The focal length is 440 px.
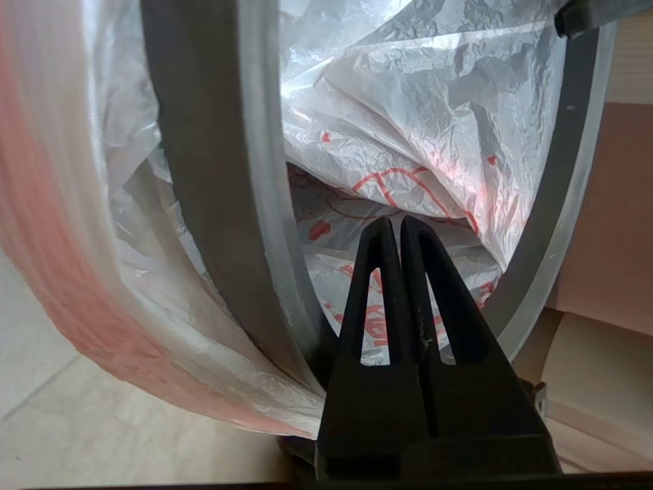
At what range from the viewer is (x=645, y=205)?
95.7cm

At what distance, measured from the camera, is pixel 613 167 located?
0.957 m

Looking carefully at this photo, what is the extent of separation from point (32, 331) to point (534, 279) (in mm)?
320

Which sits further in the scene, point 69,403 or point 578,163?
point 69,403

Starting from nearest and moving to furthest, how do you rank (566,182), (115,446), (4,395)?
(566,182) → (4,395) → (115,446)

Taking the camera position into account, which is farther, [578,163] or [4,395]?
[4,395]

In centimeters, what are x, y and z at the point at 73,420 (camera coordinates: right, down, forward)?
(-19.1, 13.4, 34.7)

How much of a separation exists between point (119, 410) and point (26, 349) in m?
0.096

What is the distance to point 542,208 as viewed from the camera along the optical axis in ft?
0.772

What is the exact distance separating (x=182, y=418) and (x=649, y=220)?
1.062 metres

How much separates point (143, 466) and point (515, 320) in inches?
14.08

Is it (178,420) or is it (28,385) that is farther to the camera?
(178,420)

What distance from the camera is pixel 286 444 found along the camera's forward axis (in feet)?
1.809

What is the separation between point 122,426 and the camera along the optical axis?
1.243ft

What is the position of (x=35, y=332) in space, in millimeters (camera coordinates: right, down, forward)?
(-195, 59, 312)

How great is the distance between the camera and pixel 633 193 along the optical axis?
3.154 feet

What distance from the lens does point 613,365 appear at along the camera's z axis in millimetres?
1148

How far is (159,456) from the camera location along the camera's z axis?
41.3 centimetres

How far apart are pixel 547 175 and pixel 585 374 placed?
121.8 centimetres

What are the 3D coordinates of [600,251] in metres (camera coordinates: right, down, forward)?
(0.729, 0.017, 1.118)

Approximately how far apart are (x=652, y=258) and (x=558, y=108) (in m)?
1.029

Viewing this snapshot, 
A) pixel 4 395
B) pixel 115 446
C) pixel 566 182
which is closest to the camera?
pixel 566 182

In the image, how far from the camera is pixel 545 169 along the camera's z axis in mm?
238
